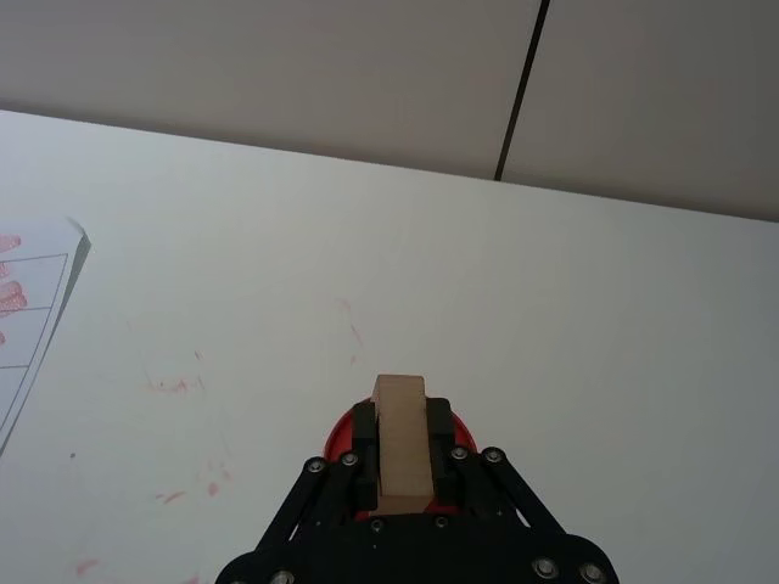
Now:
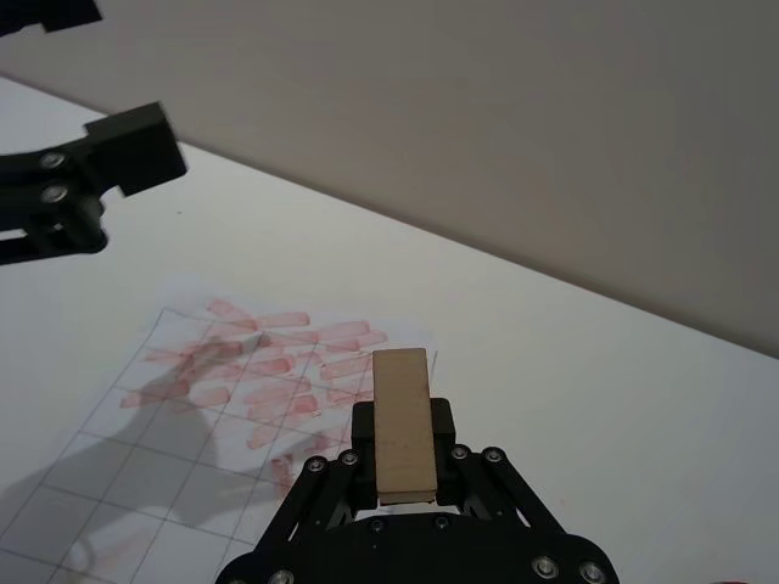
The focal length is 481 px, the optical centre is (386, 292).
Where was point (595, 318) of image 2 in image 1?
[278, 166]
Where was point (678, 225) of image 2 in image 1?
[312, 34]
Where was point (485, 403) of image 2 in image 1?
[145, 276]
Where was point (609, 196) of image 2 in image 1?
[236, 15]
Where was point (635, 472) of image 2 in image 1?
[311, 302]
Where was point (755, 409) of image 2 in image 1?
[431, 215]
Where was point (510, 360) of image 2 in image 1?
[178, 227]
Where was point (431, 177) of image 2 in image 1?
[55, 40]
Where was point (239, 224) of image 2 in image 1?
out of view
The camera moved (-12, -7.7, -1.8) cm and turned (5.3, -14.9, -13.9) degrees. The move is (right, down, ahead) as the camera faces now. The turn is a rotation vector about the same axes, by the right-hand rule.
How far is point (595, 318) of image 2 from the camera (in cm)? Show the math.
In image 1: (278, 166)
Lens distortion: small
Corrected for the turn = (278, 166) rotated by (-5.3, 14.9, 13.9) degrees = (431, 208)
Disparity in x = 431 - 595 = -164 px
Pixels from centre = 431 - 386 = 45 px
Depth = (focal length × move right - pixels from centre × move ahead) / disparity = (481 × (-12) - 45 × (-1.8)) / (-164) = (-5772 - (-81)) / (-164) = -5691 / (-164) = 34.7 cm
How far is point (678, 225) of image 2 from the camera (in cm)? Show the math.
In image 1: (312, 34)
Lens distortion: small
Corrected for the turn = (312, 34) rotated by (-5.3, 14.9, 13.9) degrees = (494, 91)
Disparity in x = 494 - 678 = -184 px
Pixels from centre = 494 - 386 = 108 px
Depth = (focal length × move right - pixels from centre × move ahead) / disparity = (481 × (-12) - 108 × (-1.8)) / (-184) = (-5772 - (-194.4)) / (-184) = -5577.6 / (-184) = 30.3 cm
